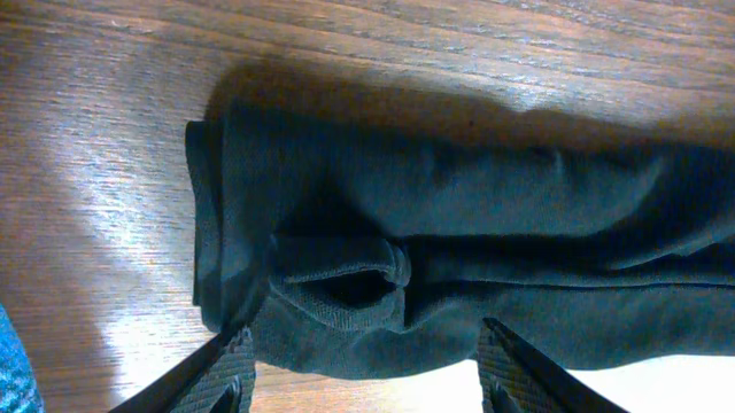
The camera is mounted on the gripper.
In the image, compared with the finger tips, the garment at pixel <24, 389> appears lower.
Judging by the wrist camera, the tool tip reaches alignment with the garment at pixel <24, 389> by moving down.
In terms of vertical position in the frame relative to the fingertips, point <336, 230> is further up.
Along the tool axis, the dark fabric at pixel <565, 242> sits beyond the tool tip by 5.3 centimeters.
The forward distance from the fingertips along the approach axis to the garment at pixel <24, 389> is 2.7 centimeters.
